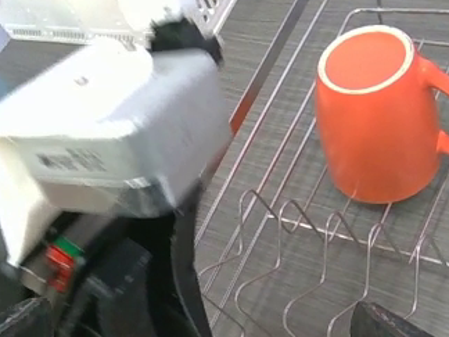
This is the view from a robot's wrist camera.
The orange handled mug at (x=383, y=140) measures 3.5 inches across.
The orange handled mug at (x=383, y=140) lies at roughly 13.4 inches from the camera.
